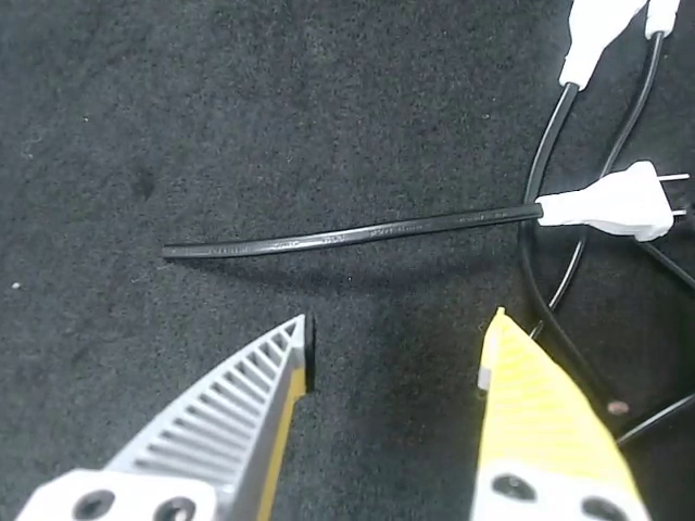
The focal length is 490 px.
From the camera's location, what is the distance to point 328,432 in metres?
0.156

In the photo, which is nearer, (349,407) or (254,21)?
(349,407)

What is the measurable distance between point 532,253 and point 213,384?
0.113 metres

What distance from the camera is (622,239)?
16.5 cm

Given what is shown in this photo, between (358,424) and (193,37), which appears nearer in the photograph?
(358,424)

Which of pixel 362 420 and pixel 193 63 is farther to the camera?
pixel 193 63

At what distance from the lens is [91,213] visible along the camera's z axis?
0.173m

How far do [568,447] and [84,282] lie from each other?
152 millimetres

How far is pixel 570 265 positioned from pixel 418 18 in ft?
0.337

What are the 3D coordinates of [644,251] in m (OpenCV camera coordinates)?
(0.102, -0.001, 0.164)

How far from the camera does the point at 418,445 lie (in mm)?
154

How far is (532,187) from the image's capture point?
0.545 ft

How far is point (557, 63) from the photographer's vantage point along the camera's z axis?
0.578 ft

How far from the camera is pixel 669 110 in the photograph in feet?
0.566

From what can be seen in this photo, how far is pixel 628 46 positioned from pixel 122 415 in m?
0.215

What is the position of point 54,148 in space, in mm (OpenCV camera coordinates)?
(-100, -38, 177)

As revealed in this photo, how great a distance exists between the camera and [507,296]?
0.530 ft

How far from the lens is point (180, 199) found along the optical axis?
172 millimetres

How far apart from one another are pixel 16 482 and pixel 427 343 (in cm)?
13.8

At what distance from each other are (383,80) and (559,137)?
0.064 metres

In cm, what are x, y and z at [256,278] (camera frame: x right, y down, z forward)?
(-2.6, 0.8, 16.6)
